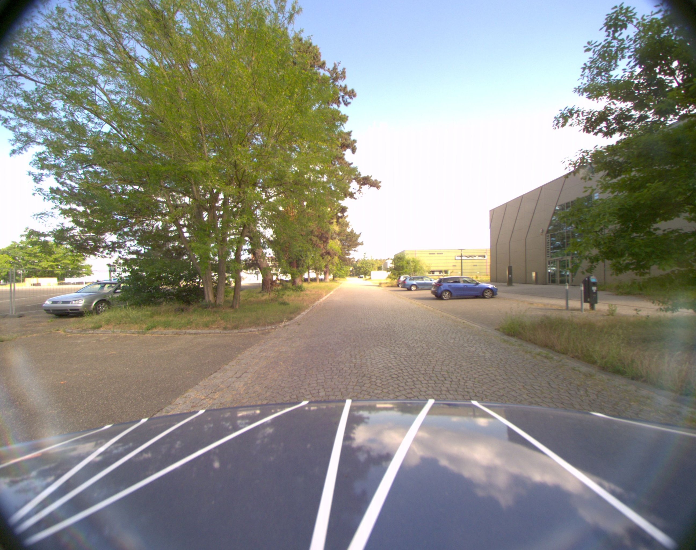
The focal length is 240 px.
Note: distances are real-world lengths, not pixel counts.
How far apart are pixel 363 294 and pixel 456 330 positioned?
45.1 feet

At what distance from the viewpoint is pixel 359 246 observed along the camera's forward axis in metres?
49.5

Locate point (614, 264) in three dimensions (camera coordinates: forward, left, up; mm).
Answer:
(5485, -5945, 286)

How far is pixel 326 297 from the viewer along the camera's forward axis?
1841 cm

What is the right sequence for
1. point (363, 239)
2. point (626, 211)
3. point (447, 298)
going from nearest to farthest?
point (626, 211) → point (447, 298) → point (363, 239)

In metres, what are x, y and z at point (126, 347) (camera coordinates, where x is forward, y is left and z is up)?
(6.23, 5.67, -1.77)

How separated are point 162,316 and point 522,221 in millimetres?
32951

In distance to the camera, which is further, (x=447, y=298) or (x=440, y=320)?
(x=447, y=298)

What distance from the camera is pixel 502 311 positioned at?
11.1 meters

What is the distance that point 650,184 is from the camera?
4561 millimetres

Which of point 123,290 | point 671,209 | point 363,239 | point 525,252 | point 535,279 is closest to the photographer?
point 671,209

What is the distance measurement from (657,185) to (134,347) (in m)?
11.7

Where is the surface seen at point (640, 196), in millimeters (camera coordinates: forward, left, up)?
(4506, -5359, 1487)

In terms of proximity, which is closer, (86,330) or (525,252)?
(86,330)

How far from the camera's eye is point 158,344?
643 centimetres

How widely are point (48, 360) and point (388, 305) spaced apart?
1188cm

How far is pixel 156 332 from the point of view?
705 cm

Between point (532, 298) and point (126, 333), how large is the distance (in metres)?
19.4

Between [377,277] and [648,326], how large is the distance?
66861 millimetres

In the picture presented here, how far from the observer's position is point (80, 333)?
718 cm

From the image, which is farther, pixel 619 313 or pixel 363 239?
pixel 363 239

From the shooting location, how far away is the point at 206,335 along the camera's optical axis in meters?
6.95

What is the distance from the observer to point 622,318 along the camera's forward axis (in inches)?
332
